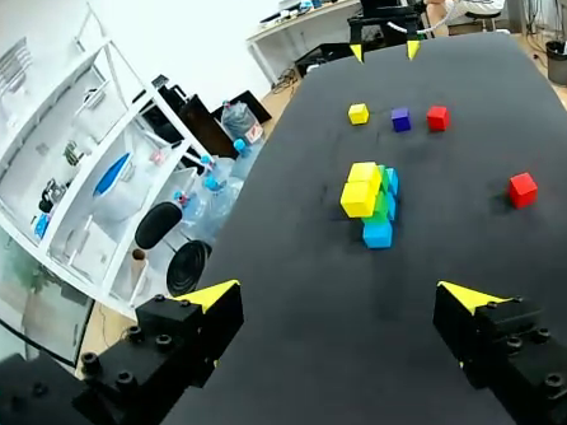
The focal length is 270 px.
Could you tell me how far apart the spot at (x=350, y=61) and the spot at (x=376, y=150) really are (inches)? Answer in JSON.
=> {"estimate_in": 18.8}
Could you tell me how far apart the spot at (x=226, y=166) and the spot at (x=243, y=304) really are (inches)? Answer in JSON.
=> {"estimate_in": 48.6}
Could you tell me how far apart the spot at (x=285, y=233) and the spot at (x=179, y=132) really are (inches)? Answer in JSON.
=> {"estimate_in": 63.2}
